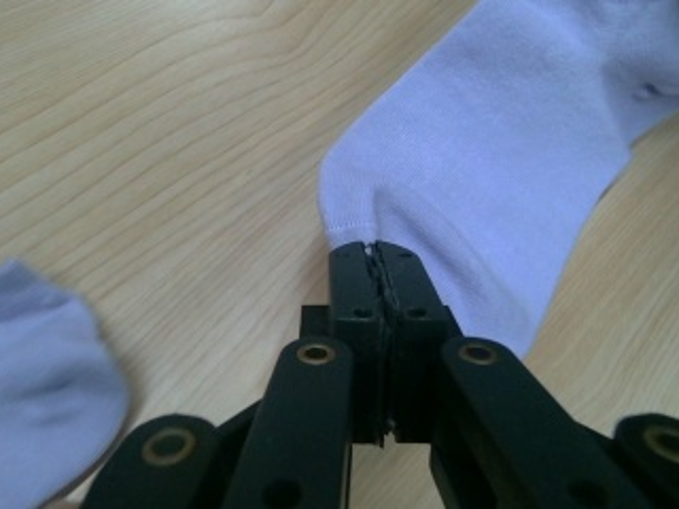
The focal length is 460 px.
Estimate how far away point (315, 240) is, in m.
0.16
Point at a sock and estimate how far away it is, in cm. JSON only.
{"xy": [467, 172], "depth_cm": 16.5}
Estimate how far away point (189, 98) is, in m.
0.18
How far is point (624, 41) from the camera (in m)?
0.17
